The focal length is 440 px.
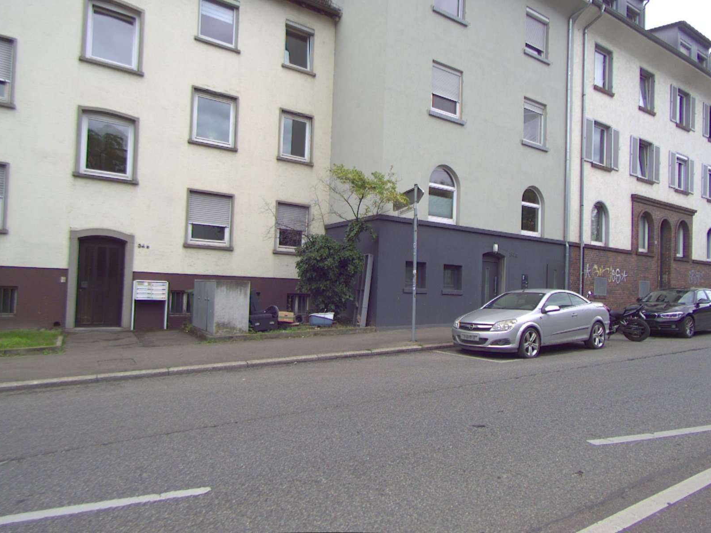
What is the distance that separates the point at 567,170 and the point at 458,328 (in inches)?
434

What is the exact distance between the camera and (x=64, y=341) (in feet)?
29.6

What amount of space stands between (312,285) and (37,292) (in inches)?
268

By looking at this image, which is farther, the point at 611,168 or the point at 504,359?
the point at 611,168

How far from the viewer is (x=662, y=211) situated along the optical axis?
21.5 meters

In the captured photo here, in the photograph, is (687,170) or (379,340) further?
(687,170)

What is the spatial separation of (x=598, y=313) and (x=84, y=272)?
13.1m

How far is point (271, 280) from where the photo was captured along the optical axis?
45.5 ft

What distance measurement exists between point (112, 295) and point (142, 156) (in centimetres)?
375

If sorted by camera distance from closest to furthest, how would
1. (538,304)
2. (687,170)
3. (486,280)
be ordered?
(538,304)
(486,280)
(687,170)

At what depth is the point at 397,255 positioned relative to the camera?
12.6m

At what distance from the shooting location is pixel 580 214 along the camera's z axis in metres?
17.9

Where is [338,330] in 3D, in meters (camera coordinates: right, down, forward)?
(-0.46, 1.62, 11.60)

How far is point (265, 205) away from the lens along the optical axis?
1368cm

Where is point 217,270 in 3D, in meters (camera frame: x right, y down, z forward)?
(-4.14, 0.12, 12.85)

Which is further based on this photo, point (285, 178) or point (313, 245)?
point (285, 178)

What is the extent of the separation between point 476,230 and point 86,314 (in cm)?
1174

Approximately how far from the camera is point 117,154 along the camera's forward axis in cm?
1357

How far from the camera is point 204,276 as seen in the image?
36.2 feet

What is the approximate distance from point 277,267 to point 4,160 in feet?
24.4

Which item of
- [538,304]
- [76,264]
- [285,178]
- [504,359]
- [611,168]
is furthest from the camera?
[611,168]

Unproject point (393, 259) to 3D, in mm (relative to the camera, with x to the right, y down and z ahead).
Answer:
(1086, -205, 12652)

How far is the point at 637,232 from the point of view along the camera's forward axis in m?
20.9
